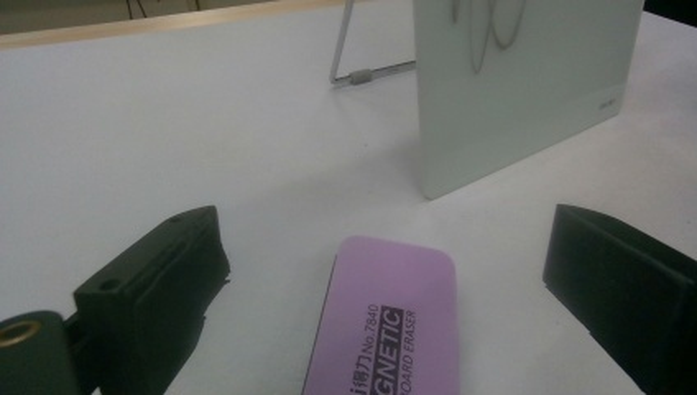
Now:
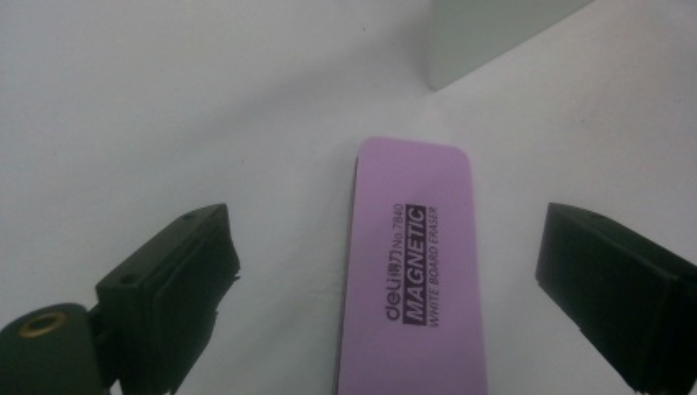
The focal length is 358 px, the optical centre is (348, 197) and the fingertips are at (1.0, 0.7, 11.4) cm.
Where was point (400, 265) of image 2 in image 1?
[368, 373]
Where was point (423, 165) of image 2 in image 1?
[404, 266]
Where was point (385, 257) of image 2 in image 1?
[352, 363]
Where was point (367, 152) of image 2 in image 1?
[346, 250]
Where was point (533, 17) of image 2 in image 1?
[525, 140]
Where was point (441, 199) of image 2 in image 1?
[421, 304]
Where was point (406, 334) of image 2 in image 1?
out of view
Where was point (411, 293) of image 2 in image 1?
out of view
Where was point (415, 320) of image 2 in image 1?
out of view
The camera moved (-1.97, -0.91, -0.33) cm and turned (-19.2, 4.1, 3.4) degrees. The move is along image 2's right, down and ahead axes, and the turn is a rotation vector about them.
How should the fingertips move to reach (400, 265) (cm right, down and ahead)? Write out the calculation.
Same point in image 1: (368, 373)
Lens distortion: small
Corrected for the turn = (368, 373) rotated by (19.2, -4.1, -3.4) degrees = (347, 240)
Shift in x = 347 - 400 = -53 px
Pixels from centre = 347 - 348 = -1 px
Depth = (focal length * move right - pixels from centre * move ahead) / shift = (358 * (-1.97) - (-1) * (-0.33)) / (-53) = (-705.26 - 0.33) / (-53) = -705.59 / (-53) = 13.3 cm
Right of the camera = (x - centre x) * depth / focal length = (400 - 348) * 13.3 / 358 = 1.9 cm
Down from the camera = (y - centre y) * depth / focal length = (265 - 197) * 13.3 / 358 = 2.5 cm
From the fingertips = (right, down, depth) - fingertips = (1.9, 2.5, 13.3) - (1.0, 0.7, 11.4) = (0.9, 1.8, 1.9) cm
Would closing now pinch that exact spot? no
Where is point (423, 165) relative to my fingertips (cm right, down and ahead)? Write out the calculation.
Same point in image 1: (404, 266)
Lens distortion: small
Corrected for the turn = (404, 266) rotated by (19.2, -4.1, -3.4) degrees = (378, 142)
Shift in x = 378 - 423 = -45 px
Pixels from centre = 378 - 348 = 30 px
Depth = (focal length * move right - pixels from centre * move ahead) / shift = (358 * (-1.97) - 30 * (-0.33)) / (-45) = (-705.26 - (-9.9)) / (-45) = -695.36 / (-45) = 15.5 cm
Right of the camera = (x - centre x) * depth / focal length = (423 - 348) * 15.5 / 358 = 3.2 cm
Down from the camera = (y - centre y) * depth / focal length = (165 - 197) * 15.5 / 358 = -1.4 cm
From the fingertips = (right, down, depth) - fingertips = (3.2, -1.4, 15.5) - (1.0, 0.7, 11.4) = (2.2, -2.1, 4.1) cm
Would closing now pinch that exact spot? no
